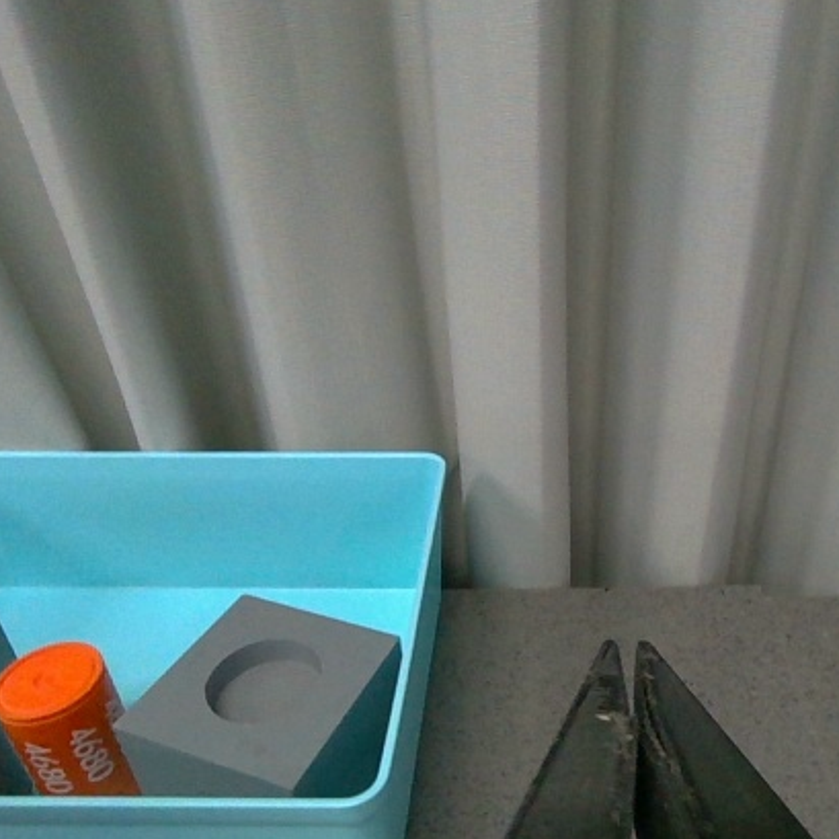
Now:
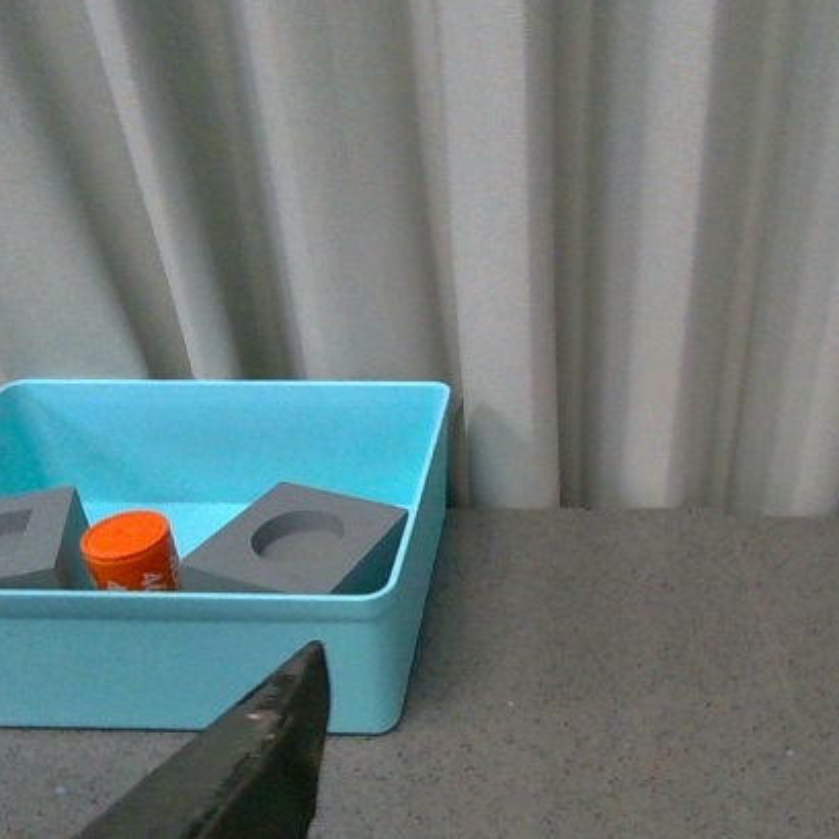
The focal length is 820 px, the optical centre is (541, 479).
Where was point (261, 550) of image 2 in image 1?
[218, 698]
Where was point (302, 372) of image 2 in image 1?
[269, 436]
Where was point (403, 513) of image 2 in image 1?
[394, 643]
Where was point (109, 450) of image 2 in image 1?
[43, 529]
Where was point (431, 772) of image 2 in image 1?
out of view
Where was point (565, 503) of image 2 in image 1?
[577, 580]
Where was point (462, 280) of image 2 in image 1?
[459, 335]
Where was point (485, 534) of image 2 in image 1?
[487, 626]
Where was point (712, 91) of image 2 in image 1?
[770, 115]
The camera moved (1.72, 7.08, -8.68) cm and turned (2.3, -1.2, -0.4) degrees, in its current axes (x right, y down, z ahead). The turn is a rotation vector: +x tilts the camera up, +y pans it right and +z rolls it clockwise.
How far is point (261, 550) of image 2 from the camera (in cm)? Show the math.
In image 1: (218, 698)
Lens distortion: small
Without the rotation = (218, 698) rotated by (-2.3, 1.2, 0.4) degrees = (232, 730)
Parallax in y = 730 - 550 = 180 px
Pixels from centre = 730 - 479 = 251 px
Depth = (focal length * move down - pixels from centre * move ahead) / parallax = (820 * 7.08 - 251 * (-8.68)) / 180 = (5805.6 - (-2178.68)) / 180 = 7984.28 / 180 = 44.4 cm
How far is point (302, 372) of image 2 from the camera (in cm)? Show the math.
In image 1: (269, 436)
Lens distortion: small
Without the rotation = (269, 436) rotated by (-2.3, 1.2, 0.4) degrees = (288, 467)
Parallax in y = 467 - 372 = 95 px
Pixels from centre = 467 - 479 = -12 px
Depth = (focal length * move down - pixels from centre * move ahead) / parallax = (820 * 7.08 - (-12) * (-8.68)) / 95 = (5805.6 - 104.16) / 95 = 5701.44 / 95 = 60.0 cm
